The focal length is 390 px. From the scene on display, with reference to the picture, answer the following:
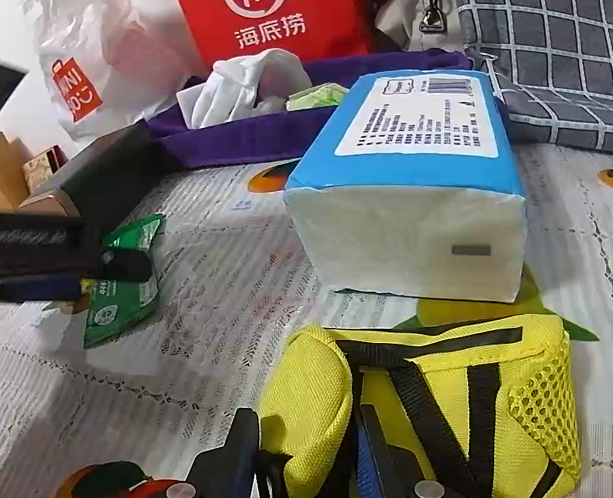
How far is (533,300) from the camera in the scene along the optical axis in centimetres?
14.0

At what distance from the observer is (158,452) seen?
0.13 meters

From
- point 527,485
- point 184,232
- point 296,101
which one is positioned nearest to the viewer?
point 527,485

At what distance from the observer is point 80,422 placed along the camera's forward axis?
0.485 ft

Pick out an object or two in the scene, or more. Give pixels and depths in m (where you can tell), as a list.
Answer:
- checked cushion (568, 26)
- blue tissue pack (417, 189): 0.125 m
- yellow fabric pouch (431, 414): 0.098 m

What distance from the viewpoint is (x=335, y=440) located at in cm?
9.3

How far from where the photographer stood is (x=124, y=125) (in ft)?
1.66

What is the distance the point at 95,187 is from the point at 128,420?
0.683 ft

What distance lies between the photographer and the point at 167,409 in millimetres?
143

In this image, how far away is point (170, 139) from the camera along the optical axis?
0.33m

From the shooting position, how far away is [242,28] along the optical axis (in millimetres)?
445

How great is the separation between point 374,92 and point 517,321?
0.15 m

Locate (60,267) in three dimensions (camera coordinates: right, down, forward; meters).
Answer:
(-0.095, 0.003, 0.129)

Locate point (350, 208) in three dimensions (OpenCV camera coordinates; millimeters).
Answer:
(16, -15, 139)

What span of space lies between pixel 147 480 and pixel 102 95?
515 millimetres

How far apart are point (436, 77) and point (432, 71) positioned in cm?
1.7

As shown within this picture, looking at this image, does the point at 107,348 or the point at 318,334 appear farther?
the point at 107,348

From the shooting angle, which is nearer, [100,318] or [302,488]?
[302,488]
